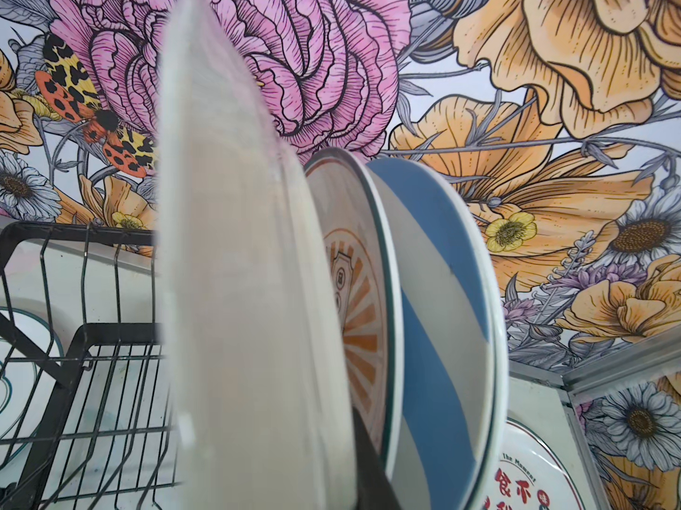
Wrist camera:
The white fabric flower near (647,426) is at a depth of 50.2 centimetres.
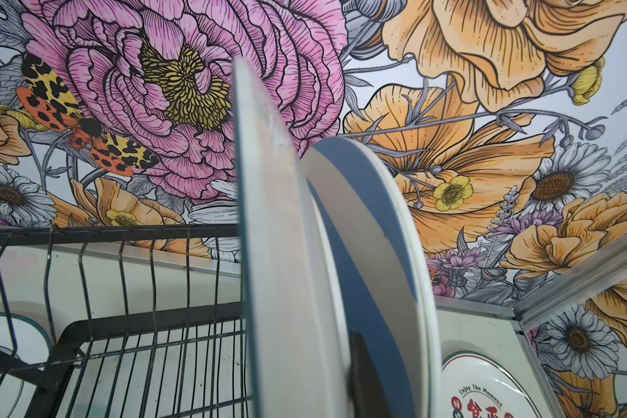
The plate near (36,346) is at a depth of 33.3 centimetres.
